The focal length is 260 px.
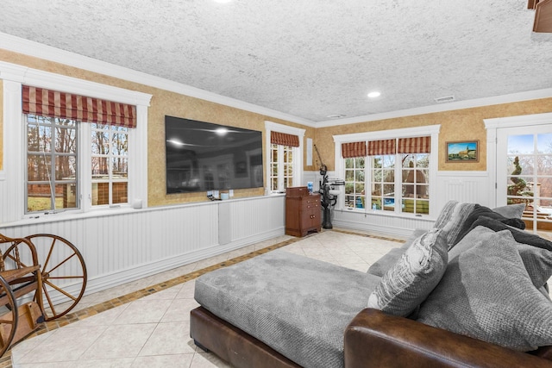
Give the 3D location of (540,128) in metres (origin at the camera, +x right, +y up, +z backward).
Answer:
(4.06, 0.85, -3.98)

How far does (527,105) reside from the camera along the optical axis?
4.03 meters

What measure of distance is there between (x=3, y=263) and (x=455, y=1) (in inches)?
163

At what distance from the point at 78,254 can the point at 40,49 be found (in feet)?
6.74

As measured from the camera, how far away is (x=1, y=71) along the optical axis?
238 cm

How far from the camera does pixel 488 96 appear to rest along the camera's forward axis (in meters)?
4.25

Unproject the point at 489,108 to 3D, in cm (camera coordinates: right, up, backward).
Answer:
(355, 126, -432)

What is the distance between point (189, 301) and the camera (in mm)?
2607

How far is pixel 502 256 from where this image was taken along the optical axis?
114 centimetres

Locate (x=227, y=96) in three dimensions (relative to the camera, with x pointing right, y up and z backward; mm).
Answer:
(-807, 1443, -4293)

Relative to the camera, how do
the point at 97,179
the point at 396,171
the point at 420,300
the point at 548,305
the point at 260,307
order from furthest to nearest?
1. the point at 396,171
2. the point at 97,179
3. the point at 260,307
4. the point at 420,300
5. the point at 548,305

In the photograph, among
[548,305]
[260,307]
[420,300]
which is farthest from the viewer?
[260,307]

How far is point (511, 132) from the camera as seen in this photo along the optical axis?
4184mm

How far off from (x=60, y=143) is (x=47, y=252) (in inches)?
45.9

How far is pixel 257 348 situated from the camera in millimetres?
1479

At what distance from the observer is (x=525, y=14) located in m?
2.08

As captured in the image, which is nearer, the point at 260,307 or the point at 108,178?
the point at 260,307

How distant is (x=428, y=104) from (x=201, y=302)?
495 cm

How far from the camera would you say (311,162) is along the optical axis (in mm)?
6406

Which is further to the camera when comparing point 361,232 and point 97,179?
point 361,232

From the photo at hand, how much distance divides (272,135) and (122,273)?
11.5ft

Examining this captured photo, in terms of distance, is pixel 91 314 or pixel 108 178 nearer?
pixel 91 314

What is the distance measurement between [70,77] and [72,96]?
0.18 metres
